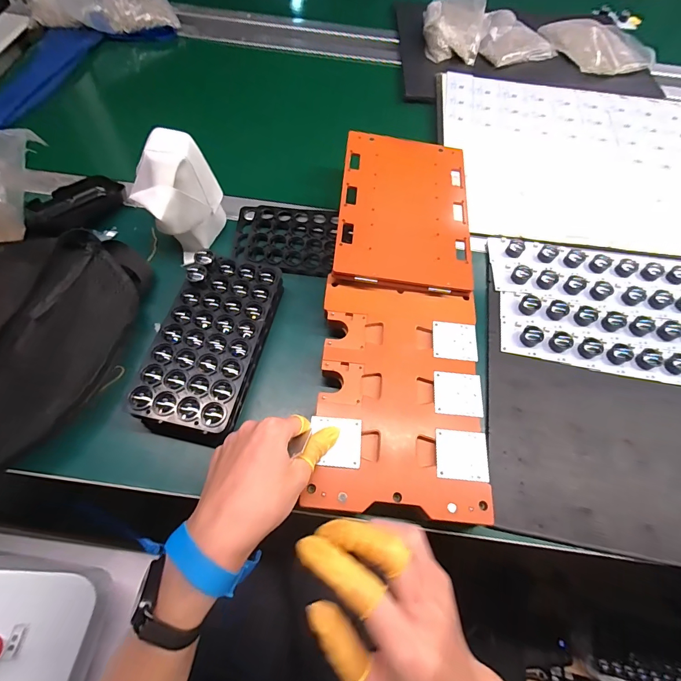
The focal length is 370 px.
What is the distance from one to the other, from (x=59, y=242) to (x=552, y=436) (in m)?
0.574

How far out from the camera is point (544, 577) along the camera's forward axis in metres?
0.738

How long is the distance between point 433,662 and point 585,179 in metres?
0.644

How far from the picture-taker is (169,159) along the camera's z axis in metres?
0.389

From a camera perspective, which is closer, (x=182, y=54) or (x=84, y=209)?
(x=84, y=209)

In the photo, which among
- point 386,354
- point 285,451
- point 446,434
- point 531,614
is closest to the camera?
point 285,451

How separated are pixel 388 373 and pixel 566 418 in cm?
20.2

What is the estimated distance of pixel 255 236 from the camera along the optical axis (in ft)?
1.586

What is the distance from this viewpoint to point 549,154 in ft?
1.930

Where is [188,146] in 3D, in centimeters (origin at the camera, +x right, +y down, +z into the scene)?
(-16.4, -20.9, 40.2)

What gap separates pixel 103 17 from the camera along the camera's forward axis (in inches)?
26.39

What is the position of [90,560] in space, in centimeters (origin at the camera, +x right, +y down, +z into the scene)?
(-36.6, 32.2, 54.6)

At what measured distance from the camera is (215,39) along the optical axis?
0.716 meters

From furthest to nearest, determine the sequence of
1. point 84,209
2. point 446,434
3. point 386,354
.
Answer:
point 84,209 → point 386,354 → point 446,434

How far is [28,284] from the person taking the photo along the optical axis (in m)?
0.396

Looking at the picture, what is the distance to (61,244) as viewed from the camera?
0.414m

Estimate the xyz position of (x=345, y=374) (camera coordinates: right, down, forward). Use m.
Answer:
(0.005, 0.035, 0.381)

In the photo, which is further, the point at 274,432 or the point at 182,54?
the point at 182,54

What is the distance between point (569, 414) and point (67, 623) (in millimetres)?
578

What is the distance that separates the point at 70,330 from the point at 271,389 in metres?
0.212

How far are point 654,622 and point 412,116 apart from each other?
1.064 m

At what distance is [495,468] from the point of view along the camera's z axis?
1.206 feet

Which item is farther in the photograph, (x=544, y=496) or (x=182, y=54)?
(x=182, y=54)
